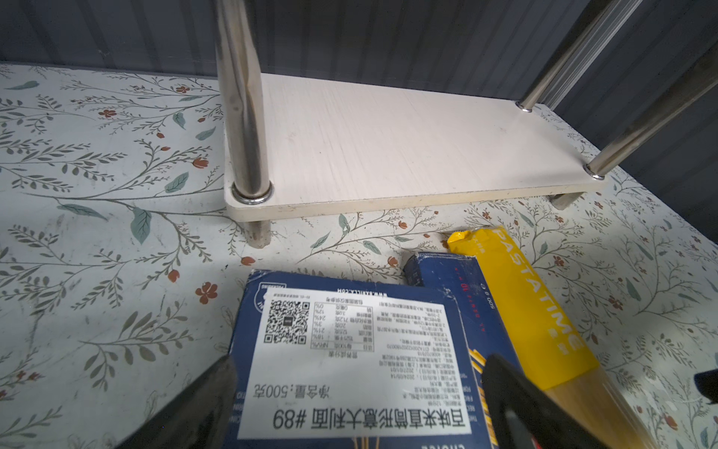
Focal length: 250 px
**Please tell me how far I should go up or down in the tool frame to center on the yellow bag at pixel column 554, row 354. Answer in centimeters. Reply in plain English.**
The gripper's vertical error to the yellow bag at pixel column 554, row 354, expressed in its own frame, is 11.1 centimeters down.

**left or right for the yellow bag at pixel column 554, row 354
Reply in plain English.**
In the photo, the yellow bag at pixel column 554, row 354 is found to the right of the gripper.

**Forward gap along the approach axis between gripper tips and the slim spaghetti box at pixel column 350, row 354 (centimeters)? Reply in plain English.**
For the fingertips to be even with the slim spaghetti box at pixel column 350, row 354, the arm must advance 3.1 centimeters.

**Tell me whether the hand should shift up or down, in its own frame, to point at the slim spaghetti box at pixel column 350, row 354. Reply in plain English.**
In the tool frame, the vertical direction toward the slim spaghetti box at pixel column 350, row 354 is down.

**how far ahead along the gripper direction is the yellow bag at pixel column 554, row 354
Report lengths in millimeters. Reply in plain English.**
The approach-axis offset between the TCP and the yellow bag at pixel column 554, row 354 is 90 millimeters.

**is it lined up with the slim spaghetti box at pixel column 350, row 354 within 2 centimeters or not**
No.

